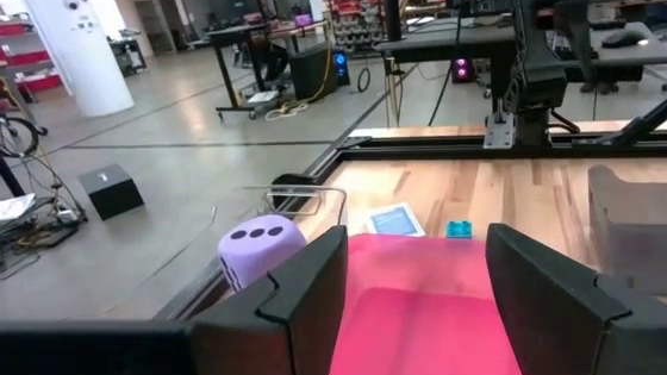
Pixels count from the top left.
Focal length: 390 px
sideways and up-down TCP shift to the purple die: left: 143 millimeters, down: 153 millimeters
the pink tray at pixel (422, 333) in-plane fingertip correction: right: 25 millimeters, down: 217 millimeters
fingertips to the purple die along approach axis: 255 millimeters
approach-axis distance from the fingertips to the pink tray: 199 millimeters
the small blue brick L/R of the gripper: right
